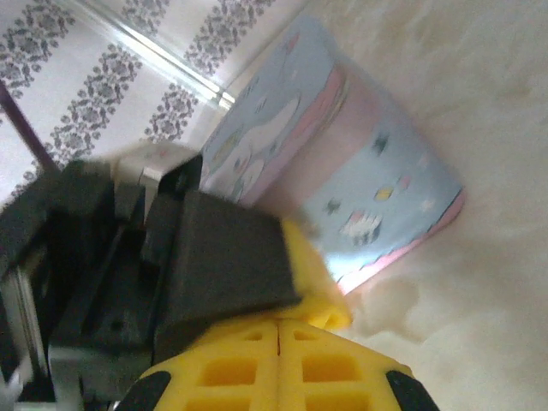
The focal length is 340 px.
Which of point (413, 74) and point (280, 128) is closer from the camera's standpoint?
point (280, 128)

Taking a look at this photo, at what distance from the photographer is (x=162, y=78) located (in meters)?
0.713

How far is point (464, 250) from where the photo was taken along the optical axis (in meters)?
0.130

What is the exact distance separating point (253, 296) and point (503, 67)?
15.6 centimetres

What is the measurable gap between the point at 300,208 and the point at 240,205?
22 millimetres

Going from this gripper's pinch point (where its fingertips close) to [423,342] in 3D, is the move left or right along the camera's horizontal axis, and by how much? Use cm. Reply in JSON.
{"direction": "right", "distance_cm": 5.6}

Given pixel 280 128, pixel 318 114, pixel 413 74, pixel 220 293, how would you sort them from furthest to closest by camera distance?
1. pixel 413 74
2. pixel 280 128
3. pixel 318 114
4. pixel 220 293

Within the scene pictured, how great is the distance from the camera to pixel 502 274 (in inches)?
4.53

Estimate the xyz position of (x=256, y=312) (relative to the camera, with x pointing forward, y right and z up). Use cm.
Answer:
(8.7, -0.5, -2.7)

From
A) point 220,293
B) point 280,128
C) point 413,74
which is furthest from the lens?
point 413,74

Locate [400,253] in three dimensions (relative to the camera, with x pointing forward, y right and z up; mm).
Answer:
(149, 56, -20)

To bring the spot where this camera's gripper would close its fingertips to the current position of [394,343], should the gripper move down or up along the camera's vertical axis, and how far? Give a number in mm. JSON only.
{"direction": "down", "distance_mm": 20}

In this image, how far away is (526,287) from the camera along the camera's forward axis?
0.353 ft

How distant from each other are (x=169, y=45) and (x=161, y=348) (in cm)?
73.4

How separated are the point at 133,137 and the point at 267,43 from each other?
31.7cm

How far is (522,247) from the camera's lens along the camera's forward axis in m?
0.113

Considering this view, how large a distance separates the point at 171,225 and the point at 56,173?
3.5cm

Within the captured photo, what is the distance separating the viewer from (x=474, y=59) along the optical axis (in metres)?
0.170

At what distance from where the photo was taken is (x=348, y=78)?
0.110m

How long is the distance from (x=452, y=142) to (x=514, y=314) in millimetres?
84

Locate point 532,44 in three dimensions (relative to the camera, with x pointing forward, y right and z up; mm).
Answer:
(147, 113, 72)

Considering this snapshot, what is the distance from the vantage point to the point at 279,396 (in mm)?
57

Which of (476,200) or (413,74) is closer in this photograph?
(476,200)

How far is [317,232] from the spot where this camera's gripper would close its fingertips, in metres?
0.051

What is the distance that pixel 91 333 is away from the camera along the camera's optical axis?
7.5cm

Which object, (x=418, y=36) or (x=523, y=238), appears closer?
(x=523, y=238)

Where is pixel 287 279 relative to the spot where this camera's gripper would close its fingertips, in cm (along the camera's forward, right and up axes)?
(0.3, 0.3, 1.5)
